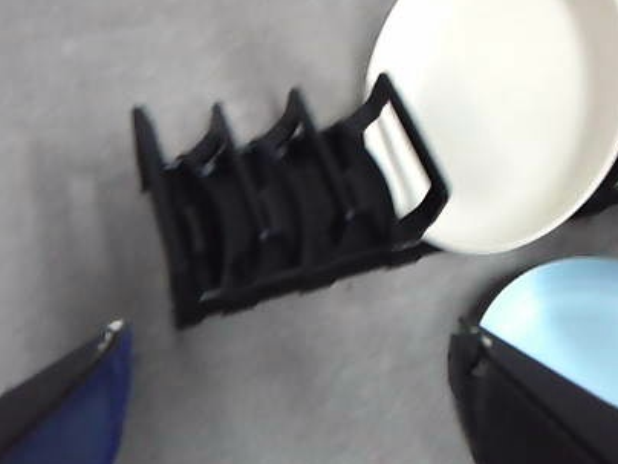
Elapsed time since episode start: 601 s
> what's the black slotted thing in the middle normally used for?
It looks like a rack for holding items such as dishes upright in its slots.
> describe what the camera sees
A black slotted rack sits on a grey surface beside a round white item and a light blue one, with gripper fingers at the bottom edge.
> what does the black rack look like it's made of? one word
Plastic
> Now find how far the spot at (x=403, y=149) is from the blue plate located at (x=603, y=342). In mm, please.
around 185 mm
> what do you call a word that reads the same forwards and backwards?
It's called a palindrome.
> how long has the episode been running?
It has been running for 601 seconds.
